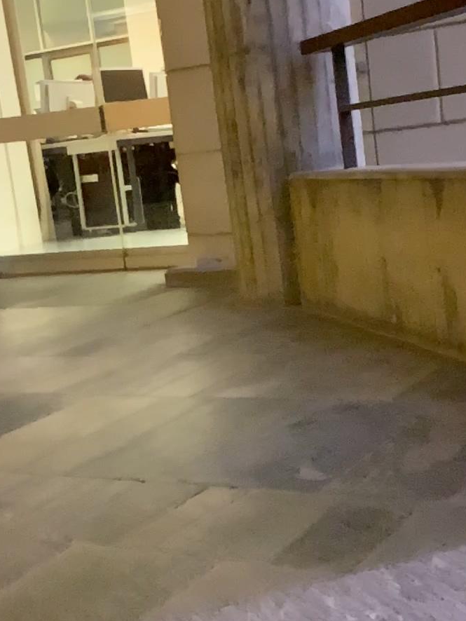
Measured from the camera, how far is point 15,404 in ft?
10.0

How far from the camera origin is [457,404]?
2521 millimetres

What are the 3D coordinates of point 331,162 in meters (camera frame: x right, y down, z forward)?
(0.34, -0.52, 3.93)

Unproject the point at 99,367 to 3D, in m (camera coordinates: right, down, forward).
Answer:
(-0.40, 0.17, 3.39)

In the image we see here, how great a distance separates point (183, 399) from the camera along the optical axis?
2878mm

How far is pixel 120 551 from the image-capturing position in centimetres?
187

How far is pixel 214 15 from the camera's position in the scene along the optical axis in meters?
4.07

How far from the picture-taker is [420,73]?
442cm

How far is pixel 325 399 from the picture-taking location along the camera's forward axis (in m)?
2.71

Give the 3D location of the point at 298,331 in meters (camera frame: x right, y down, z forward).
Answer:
(0.21, 0.07, 3.59)

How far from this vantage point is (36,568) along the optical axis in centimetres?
185

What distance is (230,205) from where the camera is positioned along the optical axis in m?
4.28
